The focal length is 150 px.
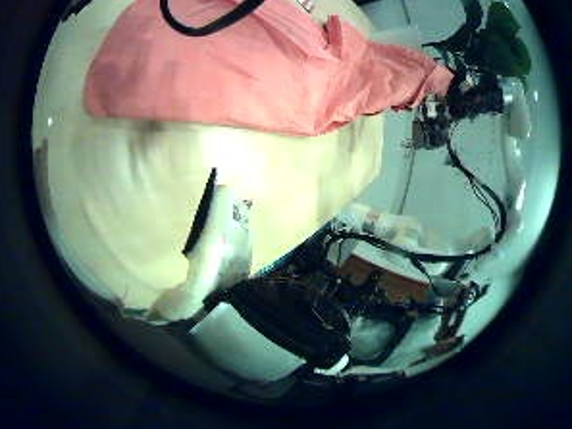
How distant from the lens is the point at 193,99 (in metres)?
0.106

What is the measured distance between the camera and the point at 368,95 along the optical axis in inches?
8.15

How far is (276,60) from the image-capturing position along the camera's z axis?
123 mm

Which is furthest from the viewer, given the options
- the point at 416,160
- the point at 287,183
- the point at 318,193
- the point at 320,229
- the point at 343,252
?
the point at 343,252

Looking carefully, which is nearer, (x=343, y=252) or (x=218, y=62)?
(x=218, y=62)

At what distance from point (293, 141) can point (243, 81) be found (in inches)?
5.42

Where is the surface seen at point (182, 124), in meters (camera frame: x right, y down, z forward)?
(-0.126, -0.087, 0.126)

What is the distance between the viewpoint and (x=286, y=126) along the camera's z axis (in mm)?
196

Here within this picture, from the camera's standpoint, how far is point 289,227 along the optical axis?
350mm

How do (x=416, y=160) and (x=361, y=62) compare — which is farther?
(x=416, y=160)

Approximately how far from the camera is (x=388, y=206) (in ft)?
3.994

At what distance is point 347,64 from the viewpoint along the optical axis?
185 millimetres

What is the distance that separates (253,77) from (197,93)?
77 mm

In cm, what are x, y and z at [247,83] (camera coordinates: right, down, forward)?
(-5.4, -15.3, 12.7)

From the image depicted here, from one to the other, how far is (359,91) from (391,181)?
3.691 feet

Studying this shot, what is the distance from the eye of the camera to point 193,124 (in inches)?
5.25

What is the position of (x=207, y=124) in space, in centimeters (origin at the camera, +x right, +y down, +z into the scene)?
(-10.1, -9.8, 14.2)

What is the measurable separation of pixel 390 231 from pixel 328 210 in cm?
22.2

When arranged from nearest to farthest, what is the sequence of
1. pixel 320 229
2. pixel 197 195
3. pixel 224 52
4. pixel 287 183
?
pixel 224 52, pixel 197 195, pixel 287 183, pixel 320 229

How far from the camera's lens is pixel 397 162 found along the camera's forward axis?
93.1cm

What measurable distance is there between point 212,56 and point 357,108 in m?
0.279

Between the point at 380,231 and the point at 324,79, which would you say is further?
the point at 380,231

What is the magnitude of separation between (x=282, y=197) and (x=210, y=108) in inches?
7.78
